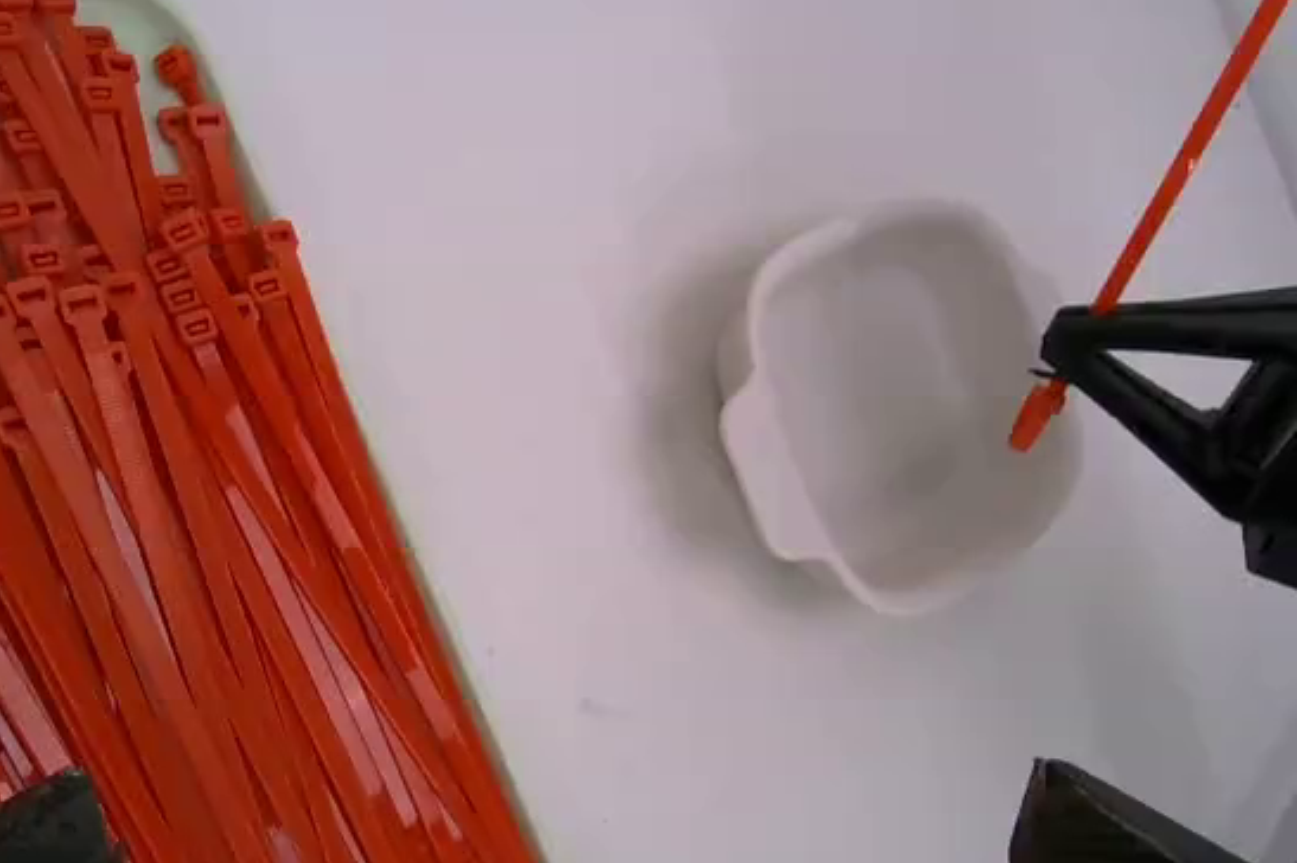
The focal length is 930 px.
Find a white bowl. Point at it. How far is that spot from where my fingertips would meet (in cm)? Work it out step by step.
Where the fingertips would meet: pixel (563, 816), depth ≈ 9.5 cm
White bowl: pixel (873, 363), depth ≈ 40.2 cm
Forward = object depth − fingertip depth = 40.2 − 9.5 = 30.7 cm
Right of the fingertips ≈ 13.6 cm
Down from the fingertips ≈ -8.5 cm
Total distance = √(forward² + right² + down²) = √(30.7² + 13.6² + (-8.5)²) = 34.6 cm
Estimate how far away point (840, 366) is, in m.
0.39
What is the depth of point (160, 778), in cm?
21.1
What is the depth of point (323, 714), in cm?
23.6
